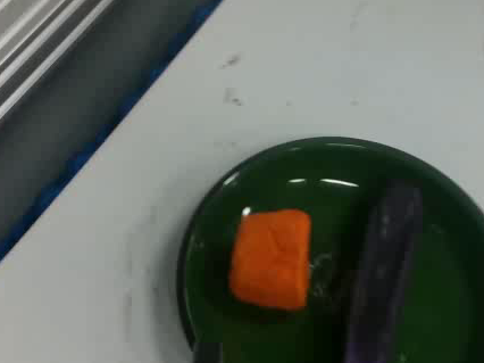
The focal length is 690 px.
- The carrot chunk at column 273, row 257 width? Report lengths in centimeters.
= 5.0
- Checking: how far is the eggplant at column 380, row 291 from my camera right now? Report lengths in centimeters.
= 43.9
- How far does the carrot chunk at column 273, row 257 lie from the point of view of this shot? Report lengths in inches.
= 16.9
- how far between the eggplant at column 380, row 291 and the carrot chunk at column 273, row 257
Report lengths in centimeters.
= 7.2
